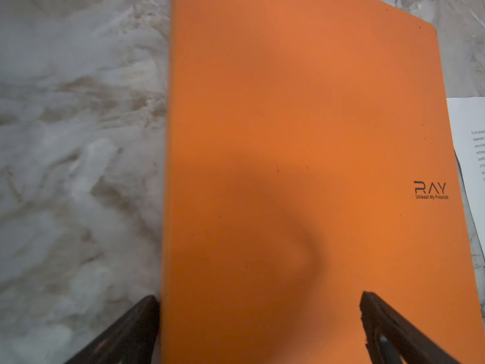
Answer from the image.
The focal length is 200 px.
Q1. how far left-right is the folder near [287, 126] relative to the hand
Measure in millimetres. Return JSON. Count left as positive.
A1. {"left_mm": -17}

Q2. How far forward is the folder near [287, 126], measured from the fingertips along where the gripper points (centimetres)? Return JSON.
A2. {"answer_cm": 6.0}

